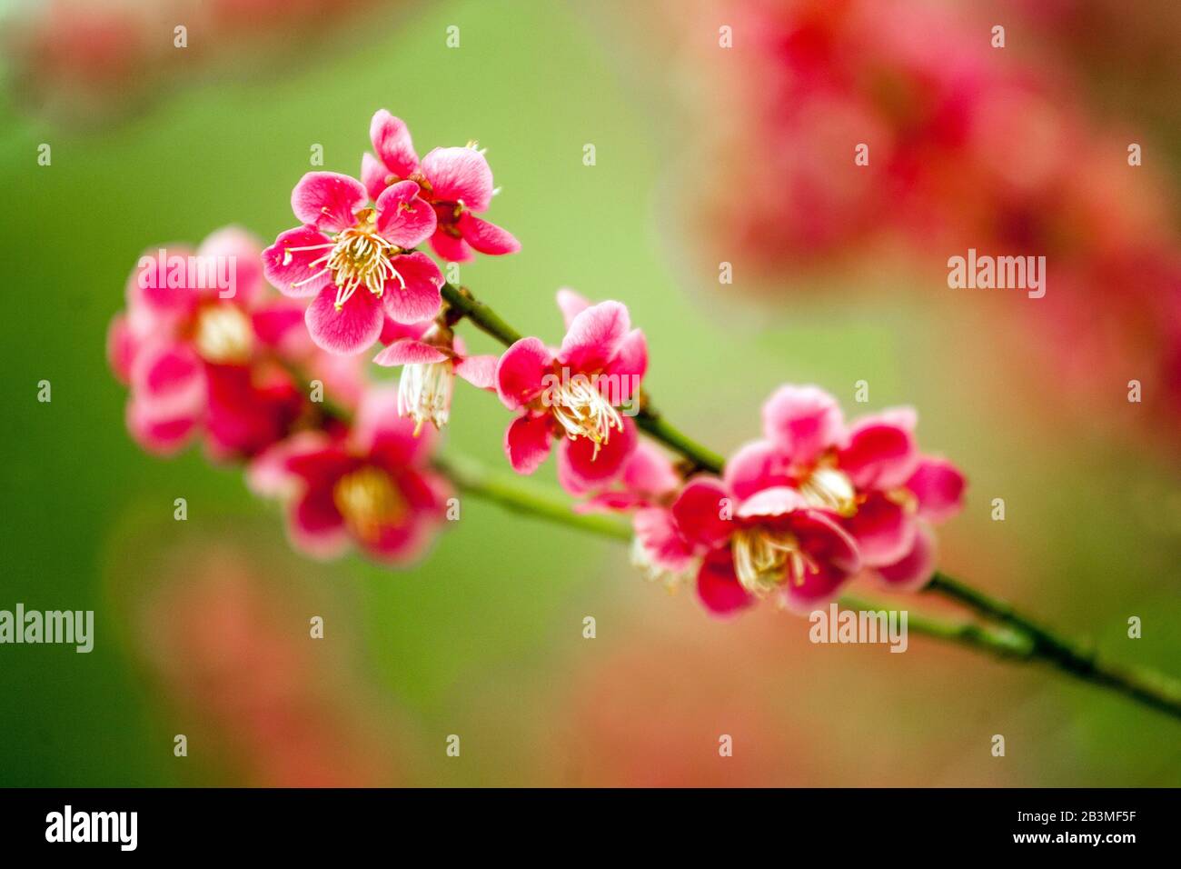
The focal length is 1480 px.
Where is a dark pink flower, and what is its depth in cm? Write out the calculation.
Location: (853, 475)
Edge pixels: (763, 421), (937, 520)
Size in the image = √((937 − 763)² + (520 − 421)²) = 200 px
Physical size ≈ 2.8 cm
Distance = focal length × physical size ÷ size in the image = 1480 × 2.8 ÷ 200 = 20.7 cm
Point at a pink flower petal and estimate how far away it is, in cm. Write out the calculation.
Location: (802, 422)
Edge pixels: (763, 407), (839, 435)
Size in the image = √((839 − 763)² + (435 − 407)²) = 81 px
Physical size ≈ 1.1 cm
Distance = focal length × physical size ÷ size in the image = 1480 × 1.1 ÷ 81 = 20.1 cm
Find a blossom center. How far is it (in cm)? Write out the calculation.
Location: (354, 259)
Edge pixels: (283, 264), (401, 252)
Size in the image = √((401 − 283)² + (264 − 252)²) = 119 px
Physical size ≈ 1.5 cm
Distance = focal length × physical size ÷ size in the image = 1480 × 1.5 ÷ 119 = 18.7 cm
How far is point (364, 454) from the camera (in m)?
0.238
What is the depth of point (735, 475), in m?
0.199
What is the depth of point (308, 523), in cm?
24.6
